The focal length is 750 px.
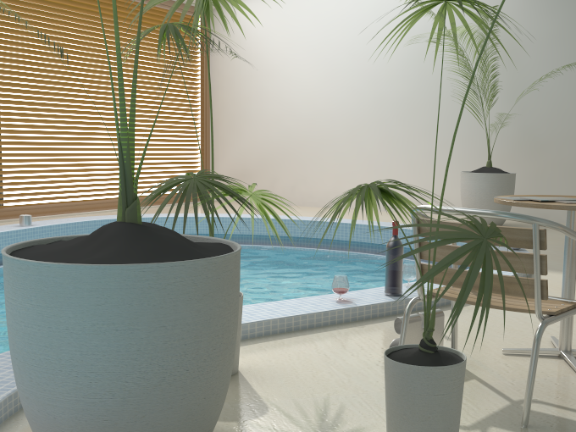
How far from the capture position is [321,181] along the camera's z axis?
11.3m

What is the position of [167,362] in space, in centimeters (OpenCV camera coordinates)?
(-31, 38, 194)

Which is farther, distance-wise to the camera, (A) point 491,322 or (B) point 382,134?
(B) point 382,134

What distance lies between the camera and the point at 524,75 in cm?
961

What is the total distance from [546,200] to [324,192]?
319 inches

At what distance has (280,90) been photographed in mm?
11498

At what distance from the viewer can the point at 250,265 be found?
24.4ft

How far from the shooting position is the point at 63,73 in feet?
32.6

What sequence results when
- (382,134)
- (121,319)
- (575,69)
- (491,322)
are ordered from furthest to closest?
(382,134) > (575,69) > (491,322) > (121,319)

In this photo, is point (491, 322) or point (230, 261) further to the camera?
point (491, 322)

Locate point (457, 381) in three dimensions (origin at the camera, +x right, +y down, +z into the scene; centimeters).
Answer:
(49, 48, 215)

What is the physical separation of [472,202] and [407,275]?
14.9ft

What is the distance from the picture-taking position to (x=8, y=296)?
79.5 inches

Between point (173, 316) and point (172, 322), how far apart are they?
0.6 inches

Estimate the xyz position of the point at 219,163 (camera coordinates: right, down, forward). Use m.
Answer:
(-1.09, -0.84, 12.19)

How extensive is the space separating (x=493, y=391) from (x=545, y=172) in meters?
7.24

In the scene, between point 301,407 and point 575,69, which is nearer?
point 301,407

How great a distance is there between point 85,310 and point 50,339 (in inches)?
5.0

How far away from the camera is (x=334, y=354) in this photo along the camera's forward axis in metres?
3.39

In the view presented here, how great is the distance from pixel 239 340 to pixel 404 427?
109cm

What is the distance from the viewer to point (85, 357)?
189cm

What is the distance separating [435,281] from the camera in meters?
2.87

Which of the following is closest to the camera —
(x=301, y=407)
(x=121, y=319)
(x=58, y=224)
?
(x=121, y=319)
